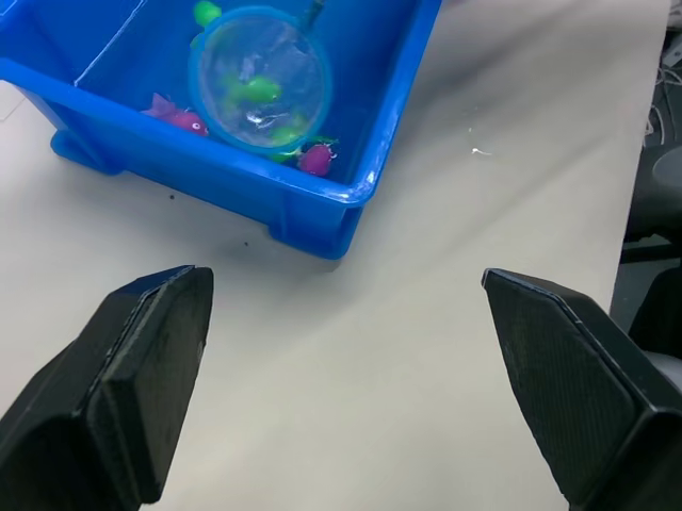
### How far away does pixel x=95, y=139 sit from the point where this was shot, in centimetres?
20.0 centimetres

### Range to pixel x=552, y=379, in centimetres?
7.1 centimetres

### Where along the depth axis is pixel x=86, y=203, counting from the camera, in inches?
9.0 inches

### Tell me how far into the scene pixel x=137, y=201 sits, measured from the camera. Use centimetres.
22.9 centimetres

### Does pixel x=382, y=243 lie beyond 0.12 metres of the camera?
yes

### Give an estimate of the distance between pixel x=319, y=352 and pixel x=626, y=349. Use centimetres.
17.0 centimetres

